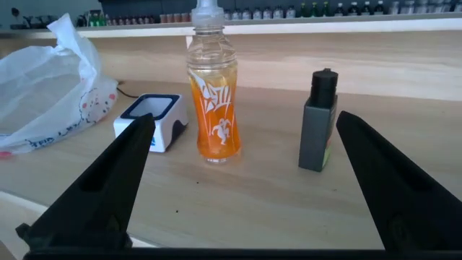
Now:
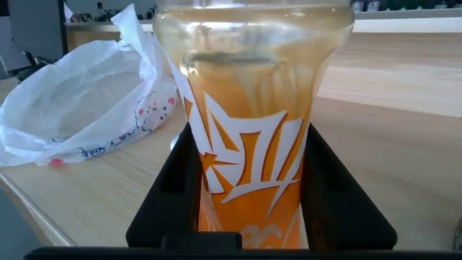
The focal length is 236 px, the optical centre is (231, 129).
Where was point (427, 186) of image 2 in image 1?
[299, 133]
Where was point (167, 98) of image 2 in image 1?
[107, 94]
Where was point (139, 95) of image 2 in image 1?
[82, 91]
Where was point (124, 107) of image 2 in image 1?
[68, 102]
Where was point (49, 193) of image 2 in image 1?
[1, 180]
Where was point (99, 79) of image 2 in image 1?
[37, 82]
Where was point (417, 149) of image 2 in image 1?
[297, 113]
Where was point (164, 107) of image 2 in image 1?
[106, 102]
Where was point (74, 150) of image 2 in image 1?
[21, 142]
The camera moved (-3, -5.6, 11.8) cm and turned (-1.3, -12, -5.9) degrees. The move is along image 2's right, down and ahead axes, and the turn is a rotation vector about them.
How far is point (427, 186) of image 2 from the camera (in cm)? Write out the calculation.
In image 1: (299, 133)
Lens distortion: small
With the camera's turn undone = (299, 133) rotated by (1.3, 12, 5.9) degrees = (356, 138)
Shift in x = 356 - 427 = -71 px
Pixels from centre = 356 - 231 = 125 px
Depth = (focal length · move right - pixels from centre · move ahead) / shift = (236 · (-3) - 125 · 11.8) / (-71) = (-708 - 1475) / (-71) = -2183 / (-71) = 30.7 cm
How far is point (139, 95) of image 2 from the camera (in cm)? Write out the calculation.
In image 1: (82, 91)
Lens distortion: small
With the camera's turn undone = (82, 91) rotated by (1.3, 12, 5.9) degrees = (148, 78)
Shift in y = 78 - 95 = -17 px
Pixels from centre = 78 - 129 = -51 px
Depth = (focal length · move down - pixels from centre · move ahead) / shift = (236 · (-5.6) - (-51) · 11.8) / (-17) = (-1321.6 - (-601.8)) / (-17) = -719.8 / (-17) = 42.3 cm
